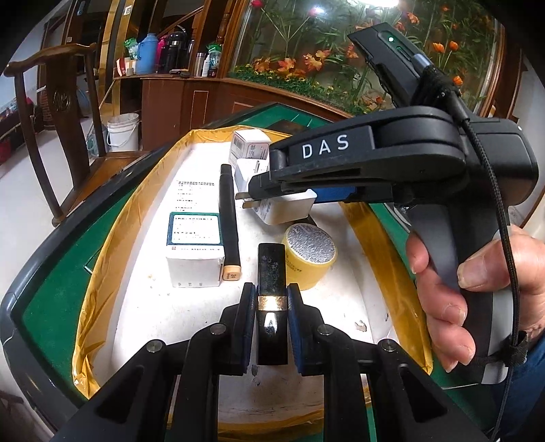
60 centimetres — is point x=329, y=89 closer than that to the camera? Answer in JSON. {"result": false}
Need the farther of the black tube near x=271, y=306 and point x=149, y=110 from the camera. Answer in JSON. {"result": "point x=149, y=110"}
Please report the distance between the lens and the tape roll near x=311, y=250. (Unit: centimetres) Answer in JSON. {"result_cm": 14}
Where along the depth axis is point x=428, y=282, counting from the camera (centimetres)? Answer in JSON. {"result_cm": 8}
